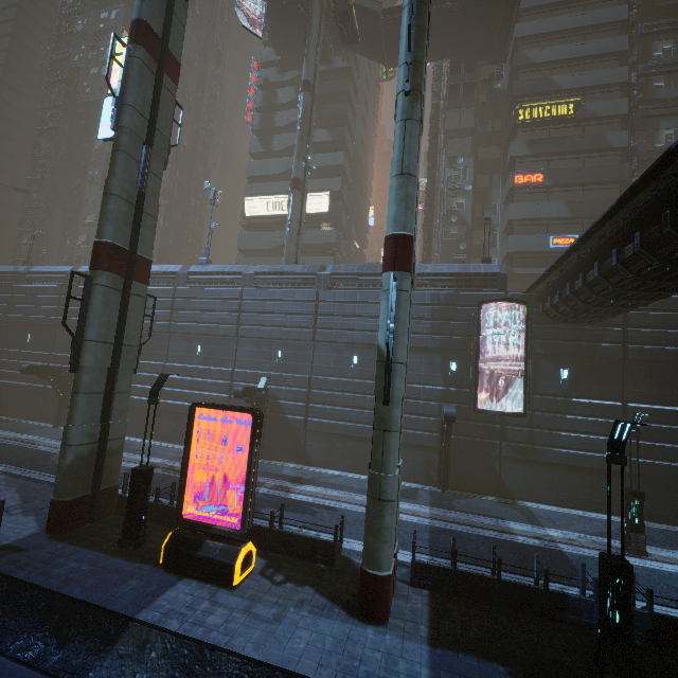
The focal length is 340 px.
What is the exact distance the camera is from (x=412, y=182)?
32.0 ft

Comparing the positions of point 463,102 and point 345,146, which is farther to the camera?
point 345,146

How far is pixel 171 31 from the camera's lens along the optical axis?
14.5 m

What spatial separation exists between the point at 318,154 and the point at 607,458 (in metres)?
39.4

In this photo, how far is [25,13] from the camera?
206 ft

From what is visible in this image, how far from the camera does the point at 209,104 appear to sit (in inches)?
2234

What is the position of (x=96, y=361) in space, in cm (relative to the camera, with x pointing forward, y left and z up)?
(1208, 862, -81)

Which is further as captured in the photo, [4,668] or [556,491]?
[556,491]

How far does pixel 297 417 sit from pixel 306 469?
336 cm

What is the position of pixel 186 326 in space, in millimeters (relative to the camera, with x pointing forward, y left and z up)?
(26078, 11694, 937)

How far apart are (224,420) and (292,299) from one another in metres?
10.0

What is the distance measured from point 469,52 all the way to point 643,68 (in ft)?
49.2

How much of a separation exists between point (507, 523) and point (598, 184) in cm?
2918

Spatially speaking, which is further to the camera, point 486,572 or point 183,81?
point 183,81

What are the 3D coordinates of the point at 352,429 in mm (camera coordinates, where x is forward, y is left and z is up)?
(21844, -853, -5836)

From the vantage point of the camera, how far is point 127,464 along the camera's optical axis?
19.5m

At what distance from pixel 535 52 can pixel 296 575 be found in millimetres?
44342

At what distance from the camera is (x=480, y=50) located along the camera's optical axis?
32.6m

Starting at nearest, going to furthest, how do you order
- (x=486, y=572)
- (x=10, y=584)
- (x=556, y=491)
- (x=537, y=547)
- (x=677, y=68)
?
(x=10, y=584)
(x=486, y=572)
(x=537, y=547)
(x=556, y=491)
(x=677, y=68)

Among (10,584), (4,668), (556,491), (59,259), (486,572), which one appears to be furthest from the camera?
(59,259)

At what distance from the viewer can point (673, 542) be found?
15062mm

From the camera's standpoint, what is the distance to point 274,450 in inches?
915

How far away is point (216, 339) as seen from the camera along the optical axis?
2552 cm
